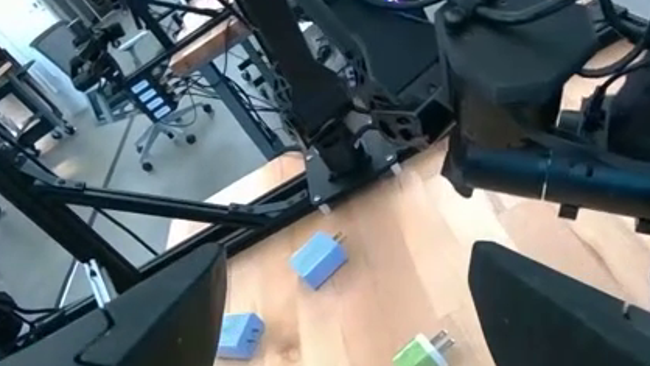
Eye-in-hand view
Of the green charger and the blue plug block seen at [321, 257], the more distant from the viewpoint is the blue plug block.
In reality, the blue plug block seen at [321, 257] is 0.059 m wide.
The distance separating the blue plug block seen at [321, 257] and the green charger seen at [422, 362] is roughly 0.186 m.
